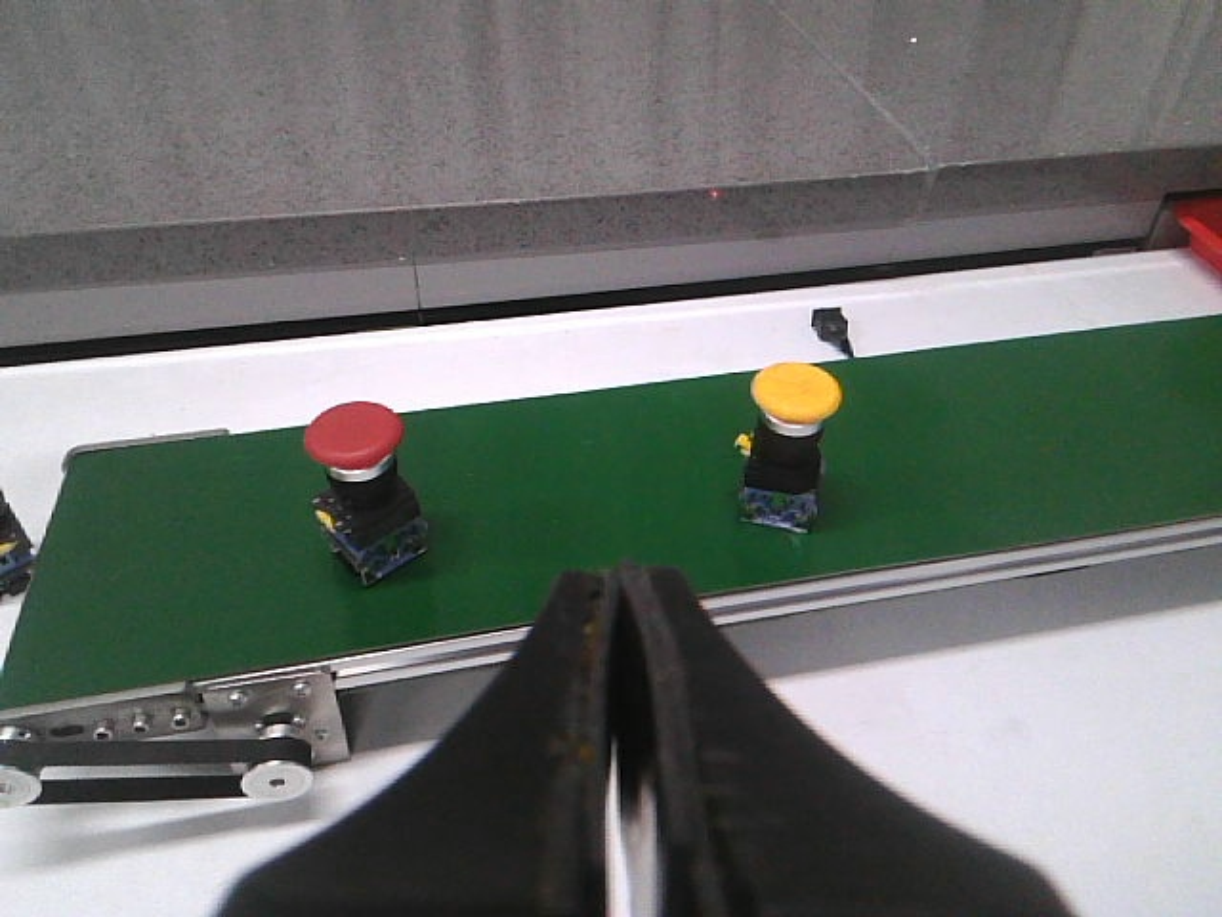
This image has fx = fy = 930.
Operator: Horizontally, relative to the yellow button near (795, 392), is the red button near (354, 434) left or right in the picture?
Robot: left
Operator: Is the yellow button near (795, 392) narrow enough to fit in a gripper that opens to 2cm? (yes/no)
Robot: no
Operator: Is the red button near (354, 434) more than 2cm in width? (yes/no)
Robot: yes
